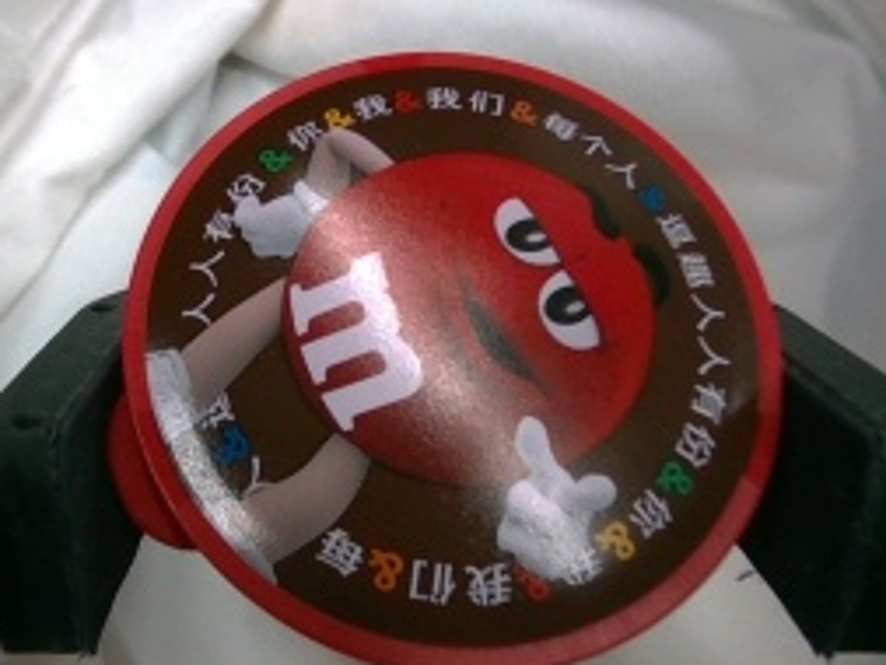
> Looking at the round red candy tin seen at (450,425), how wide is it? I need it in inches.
That'd be about 2.6 inches.
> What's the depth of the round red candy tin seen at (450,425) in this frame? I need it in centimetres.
Roughly 7.3 centimetres.
